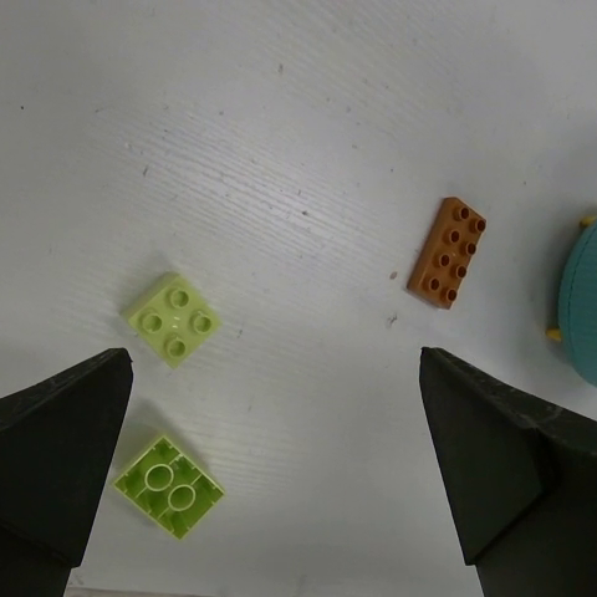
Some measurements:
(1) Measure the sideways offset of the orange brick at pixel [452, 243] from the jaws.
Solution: Right 104 millimetres.
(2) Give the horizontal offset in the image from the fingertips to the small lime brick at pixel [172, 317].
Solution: Left 47 millimetres.
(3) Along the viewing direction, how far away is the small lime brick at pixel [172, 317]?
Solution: 218 millimetres.
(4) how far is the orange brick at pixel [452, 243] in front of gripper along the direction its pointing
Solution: 133 millimetres.
